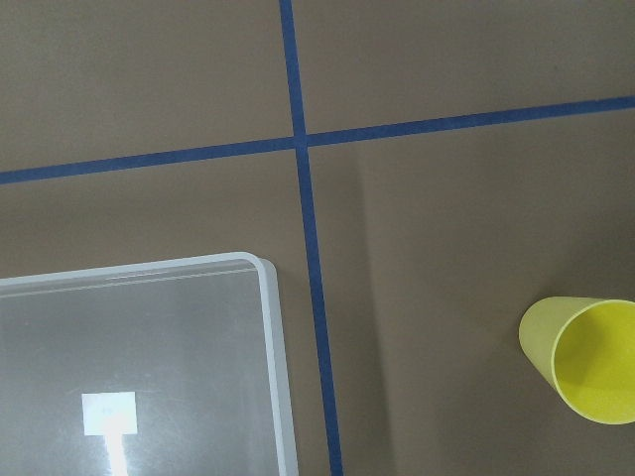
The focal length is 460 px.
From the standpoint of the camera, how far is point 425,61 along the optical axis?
36.1 centimetres

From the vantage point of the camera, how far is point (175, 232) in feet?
1.225

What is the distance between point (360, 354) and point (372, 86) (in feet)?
0.697

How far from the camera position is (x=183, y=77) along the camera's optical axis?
1.216 ft

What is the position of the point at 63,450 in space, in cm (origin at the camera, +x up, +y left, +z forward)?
(-17.3, 21.0, 37.8)

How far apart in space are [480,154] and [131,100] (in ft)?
0.925

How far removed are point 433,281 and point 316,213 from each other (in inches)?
4.20

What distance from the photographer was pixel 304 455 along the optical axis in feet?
1.217

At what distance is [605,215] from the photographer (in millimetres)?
357

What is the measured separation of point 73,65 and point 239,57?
0.137 meters

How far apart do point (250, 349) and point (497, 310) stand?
0.649 feet

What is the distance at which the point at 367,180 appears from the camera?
0.365m

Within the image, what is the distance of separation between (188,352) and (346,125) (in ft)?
0.729

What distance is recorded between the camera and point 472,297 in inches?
14.29

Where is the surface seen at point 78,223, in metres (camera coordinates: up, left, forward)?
(0.014, 0.195, 0.377)

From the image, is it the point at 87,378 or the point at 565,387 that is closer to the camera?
the point at 565,387

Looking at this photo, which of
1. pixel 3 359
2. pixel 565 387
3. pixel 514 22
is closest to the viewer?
pixel 565 387

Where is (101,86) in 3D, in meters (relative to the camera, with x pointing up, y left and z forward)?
(0.125, 0.176, 0.374)

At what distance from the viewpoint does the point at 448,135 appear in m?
0.361

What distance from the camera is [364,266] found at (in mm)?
367

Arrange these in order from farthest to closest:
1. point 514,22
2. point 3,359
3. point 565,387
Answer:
point 3,359 > point 514,22 > point 565,387

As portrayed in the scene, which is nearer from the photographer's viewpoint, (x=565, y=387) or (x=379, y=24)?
(x=565, y=387)
